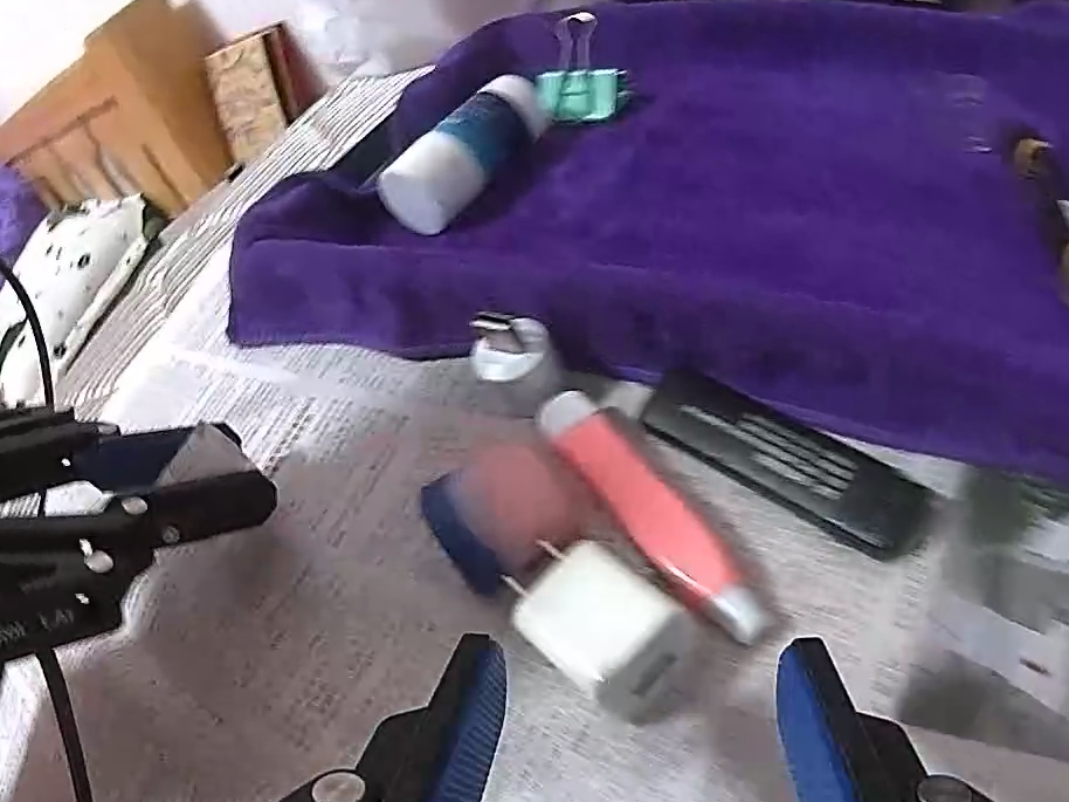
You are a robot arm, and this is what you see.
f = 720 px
**Question:** If the white charger tows the dark bar behind it, which way is the pair heading in the image, left or right?
**Answer:** left

**Question:** First claim: the white jar is closer to the camera than the pink tube. Second claim: the pink tube is closer to the camera than the white jar. Which should be accepted, the second claim or the first claim?
**Answer:** the second claim

**Question:** For a grab at the centre of this view, which way should the robot correct to get the dark bar, right or left?
**Answer:** right

**Question:** If the arm must stay on the far side of the pink tube from the white jar, which side of the pink tube should it be on, left or right?
**Answer:** right

**Question:** Were both items moved onto the same ray from the camera without changing their distances, which would be the occluder, the white jar or the white charger?
**Answer:** the white charger

**Question:** Rotating the picture 90 degrees counterclockwise, which would sit farther right, the white charger or the dark bar?
**Answer:** the white charger

